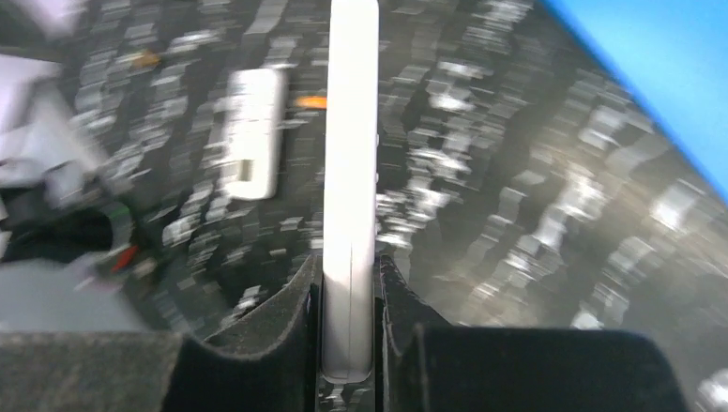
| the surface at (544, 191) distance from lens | 31 cm |
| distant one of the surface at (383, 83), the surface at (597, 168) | the surface at (383, 83) |
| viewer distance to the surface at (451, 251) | 35 cm |
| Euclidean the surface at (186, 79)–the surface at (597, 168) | 46 cm |
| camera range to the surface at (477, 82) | 34 cm |
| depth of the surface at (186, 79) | 51 cm |
